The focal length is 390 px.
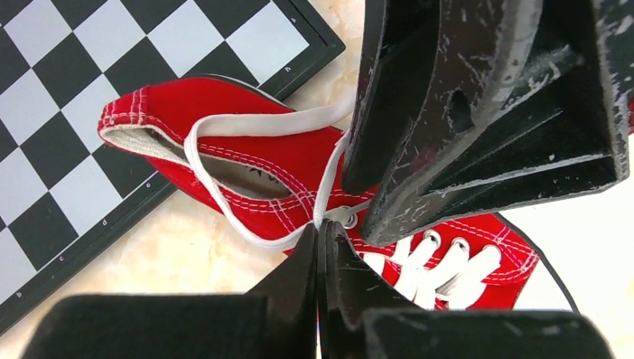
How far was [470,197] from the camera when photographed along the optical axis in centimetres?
12.6

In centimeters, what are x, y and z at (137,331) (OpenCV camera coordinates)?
(-1.6, 1.4, 3.6)

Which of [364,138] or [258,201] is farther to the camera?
[258,201]

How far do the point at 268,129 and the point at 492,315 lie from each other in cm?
15.8

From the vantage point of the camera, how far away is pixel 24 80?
0.25 m

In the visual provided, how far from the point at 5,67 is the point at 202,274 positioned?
183 mm

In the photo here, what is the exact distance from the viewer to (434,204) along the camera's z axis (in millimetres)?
125

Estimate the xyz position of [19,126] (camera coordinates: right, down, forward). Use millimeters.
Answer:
(-188, -34, 248)

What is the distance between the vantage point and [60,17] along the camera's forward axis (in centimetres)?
24.8

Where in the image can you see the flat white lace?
[242,125]

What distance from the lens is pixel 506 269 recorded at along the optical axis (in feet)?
0.60

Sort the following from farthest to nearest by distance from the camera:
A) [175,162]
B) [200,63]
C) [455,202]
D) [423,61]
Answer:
[200,63] > [175,162] > [455,202] > [423,61]

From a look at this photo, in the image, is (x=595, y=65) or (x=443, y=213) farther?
(x=443, y=213)

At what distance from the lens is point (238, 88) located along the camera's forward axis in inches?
7.67

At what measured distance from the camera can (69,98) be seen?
24.4cm

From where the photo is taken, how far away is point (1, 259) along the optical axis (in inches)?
9.60

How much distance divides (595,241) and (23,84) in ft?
1.17

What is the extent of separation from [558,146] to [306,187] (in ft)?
0.32
